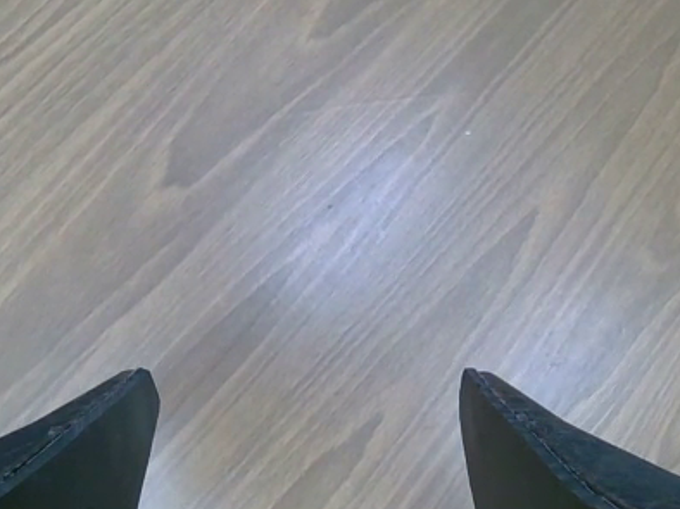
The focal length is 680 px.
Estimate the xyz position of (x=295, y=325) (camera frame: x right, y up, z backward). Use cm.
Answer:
(-2.1, -3.4, -32.3)

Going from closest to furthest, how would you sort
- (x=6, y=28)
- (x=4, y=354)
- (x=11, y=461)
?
(x=11, y=461) < (x=4, y=354) < (x=6, y=28)

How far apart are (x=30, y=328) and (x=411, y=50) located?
0.769 ft

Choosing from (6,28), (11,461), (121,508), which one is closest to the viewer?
(11,461)

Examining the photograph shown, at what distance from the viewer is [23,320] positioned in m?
0.304

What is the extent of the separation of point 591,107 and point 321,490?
0.247 meters

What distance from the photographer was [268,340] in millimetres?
319

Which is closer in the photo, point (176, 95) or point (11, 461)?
point (11, 461)

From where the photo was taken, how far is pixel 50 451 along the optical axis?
0.312 feet

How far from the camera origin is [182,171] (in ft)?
1.082

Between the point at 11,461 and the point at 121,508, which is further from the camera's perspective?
the point at 121,508

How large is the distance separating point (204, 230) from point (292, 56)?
0.101m

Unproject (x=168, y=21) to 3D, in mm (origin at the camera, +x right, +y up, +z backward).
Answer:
(-86, 115, -344)

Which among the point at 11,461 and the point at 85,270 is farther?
the point at 85,270

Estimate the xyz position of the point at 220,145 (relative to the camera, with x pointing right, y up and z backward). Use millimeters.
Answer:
(-59, 53, -335)

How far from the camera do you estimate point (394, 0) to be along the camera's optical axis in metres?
0.367

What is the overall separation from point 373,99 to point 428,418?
0.164 metres

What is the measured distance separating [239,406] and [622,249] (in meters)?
0.215

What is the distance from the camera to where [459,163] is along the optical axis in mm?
354

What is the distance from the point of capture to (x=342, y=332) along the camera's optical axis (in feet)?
1.069

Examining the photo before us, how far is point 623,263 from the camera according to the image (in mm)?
357

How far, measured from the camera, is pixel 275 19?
35.4 centimetres

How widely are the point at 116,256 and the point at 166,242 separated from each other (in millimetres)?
24
